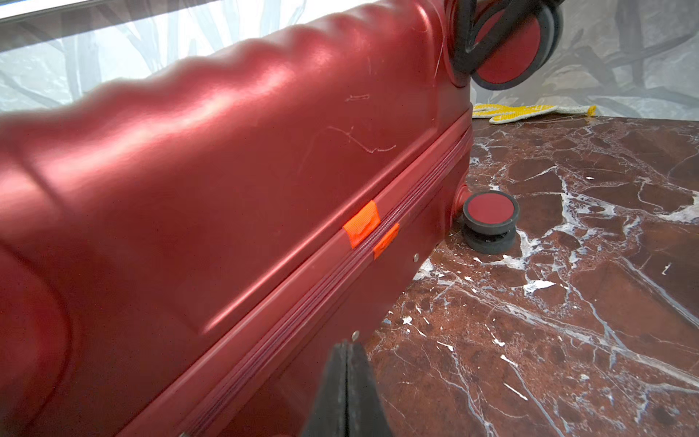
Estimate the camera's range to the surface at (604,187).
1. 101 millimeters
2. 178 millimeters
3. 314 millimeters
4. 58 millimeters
3. 314 millimeters
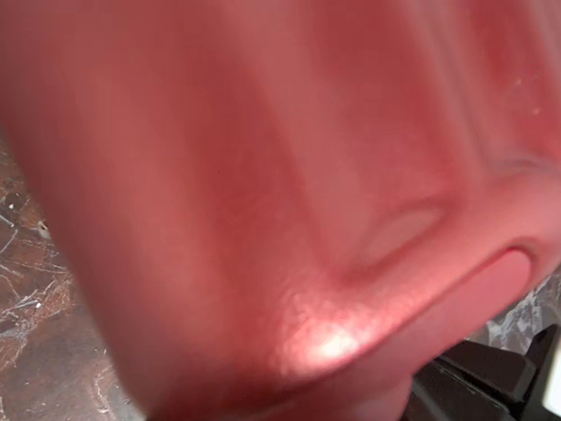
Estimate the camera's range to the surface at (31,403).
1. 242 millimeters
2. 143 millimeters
1. 242 millimeters
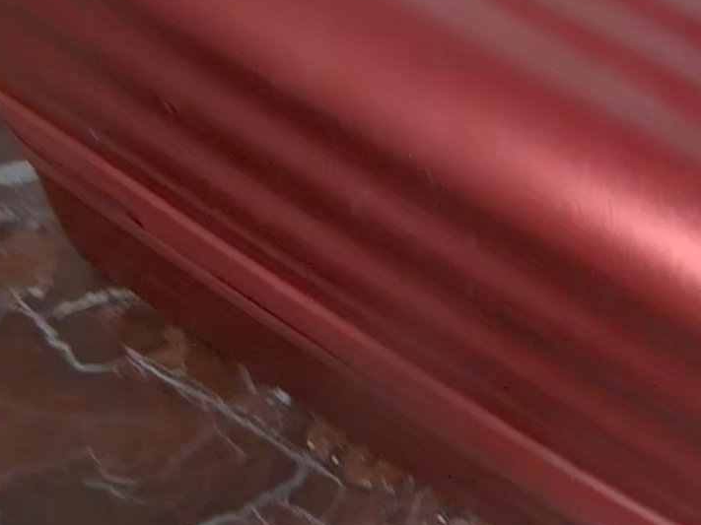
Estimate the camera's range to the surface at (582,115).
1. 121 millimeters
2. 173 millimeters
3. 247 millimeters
2. 173 millimeters
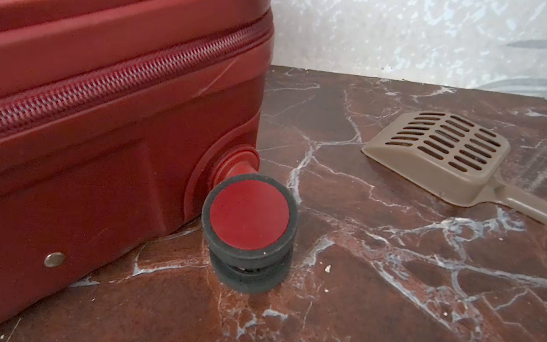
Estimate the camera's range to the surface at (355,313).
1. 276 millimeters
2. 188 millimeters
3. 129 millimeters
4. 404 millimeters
2. 188 millimeters
